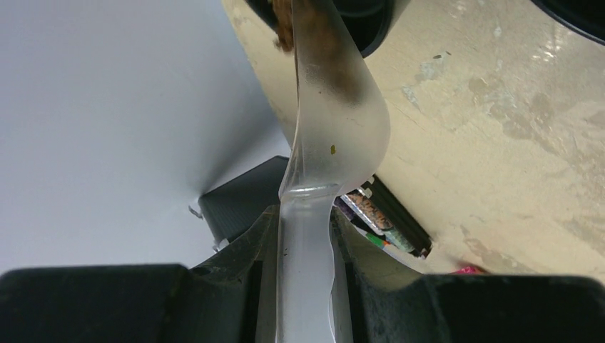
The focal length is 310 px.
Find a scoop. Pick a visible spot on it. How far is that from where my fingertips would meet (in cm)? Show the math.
Where the fingertips would meet: pixel (304, 230), depth: about 14.8 cm
Scoop: pixel (343, 126), depth: about 12.1 cm
Ahead = object depth - fingertip depth = 12.1 - 14.8 = -2.7 cm
Right of the fingertips: about 1.6 cm
Down from the fingertips: about -4.5 cm
Straight-line distance = sqrt(ahead^2 + right^2 + down^2) = sqrt((-2.7)^2 + 1.6^2 + (-4.5)^2) = 5.5 cm
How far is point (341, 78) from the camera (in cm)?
11.9
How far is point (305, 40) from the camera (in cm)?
11.5
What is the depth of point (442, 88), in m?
0.225
